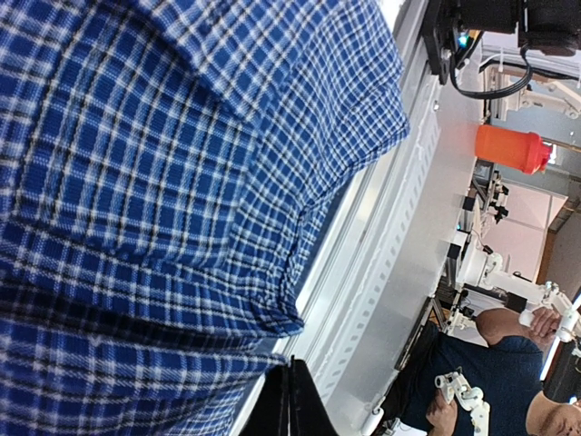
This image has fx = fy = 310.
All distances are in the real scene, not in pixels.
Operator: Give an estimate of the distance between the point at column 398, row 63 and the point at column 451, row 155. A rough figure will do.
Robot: Looks like 0.28 m.
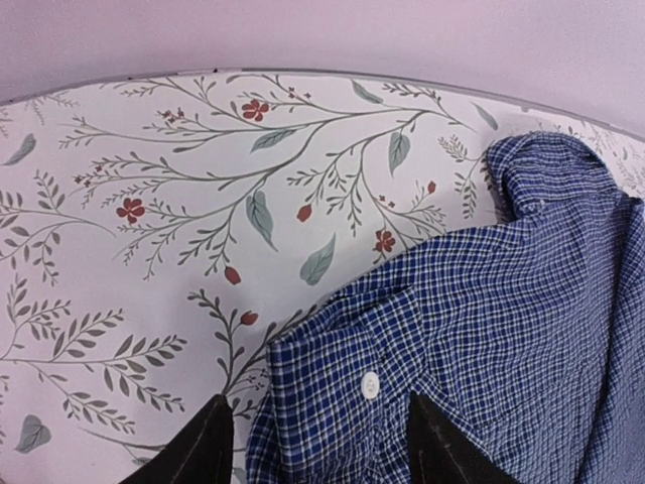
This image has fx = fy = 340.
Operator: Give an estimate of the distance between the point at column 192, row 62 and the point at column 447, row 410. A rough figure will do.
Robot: Looks like 0.26 m.
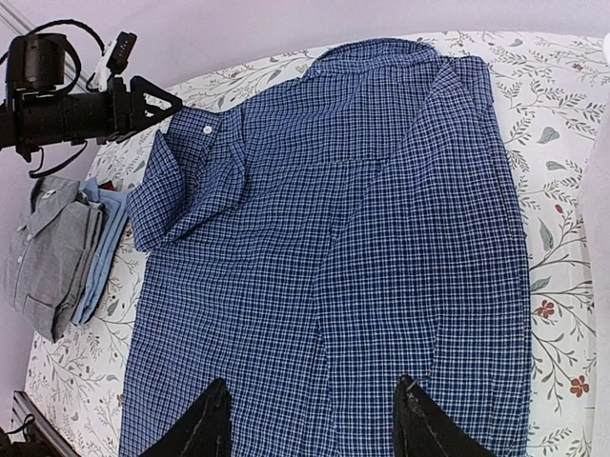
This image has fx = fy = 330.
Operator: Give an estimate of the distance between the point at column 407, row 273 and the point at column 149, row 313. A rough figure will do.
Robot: Looks like 0.30 m.
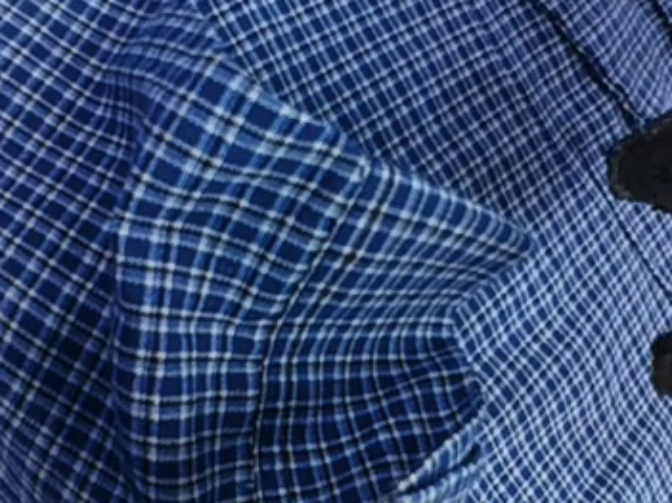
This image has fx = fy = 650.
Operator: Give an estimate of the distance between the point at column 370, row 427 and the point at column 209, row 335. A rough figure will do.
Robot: Looks like 0.04 m.
